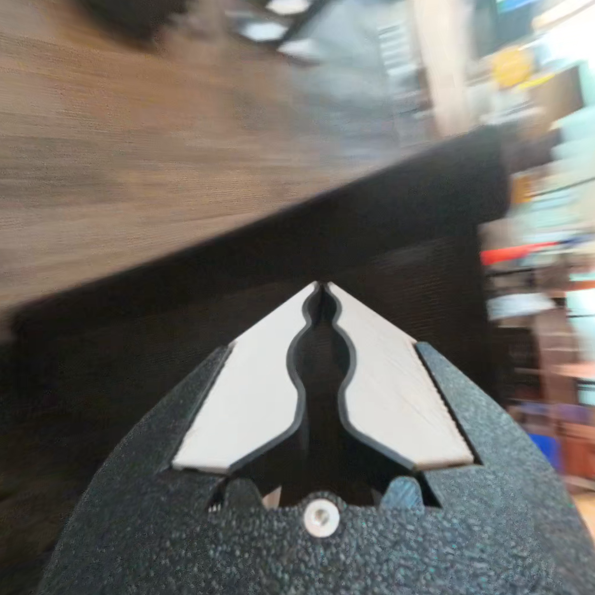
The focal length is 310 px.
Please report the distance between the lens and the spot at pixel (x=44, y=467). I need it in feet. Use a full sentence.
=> The spot at pixel (x=44, y=467) has a depth from the camera of 1.2 feet.
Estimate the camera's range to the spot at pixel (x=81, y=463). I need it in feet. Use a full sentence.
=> The distance between the camera and the spot at pixel (x=81, y=463) comes out to 1.2 feet.
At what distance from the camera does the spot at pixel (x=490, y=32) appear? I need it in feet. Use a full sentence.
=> In camera coordinates, the spot at pixel (x=490, y=32) has a depth of 6.9 feet.
